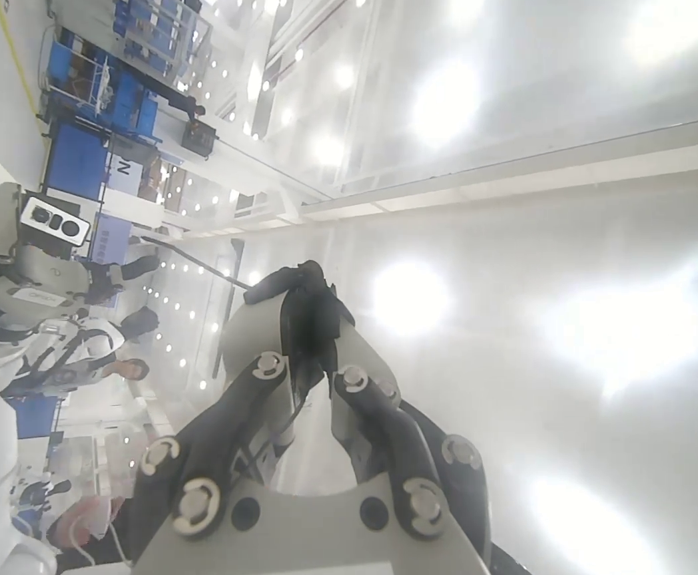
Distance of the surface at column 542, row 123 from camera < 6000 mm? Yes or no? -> yes
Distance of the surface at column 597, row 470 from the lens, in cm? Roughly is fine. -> Around 317 cm.
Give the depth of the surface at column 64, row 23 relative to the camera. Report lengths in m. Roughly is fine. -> 3.68 m.
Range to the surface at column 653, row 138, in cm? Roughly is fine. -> The camera is 298 cm from the surface at column 653, row 138.
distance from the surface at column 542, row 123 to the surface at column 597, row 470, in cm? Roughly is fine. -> 361 cm or so.
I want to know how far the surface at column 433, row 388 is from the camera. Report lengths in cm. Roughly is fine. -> Roughly 420 cm from the viewpoint.
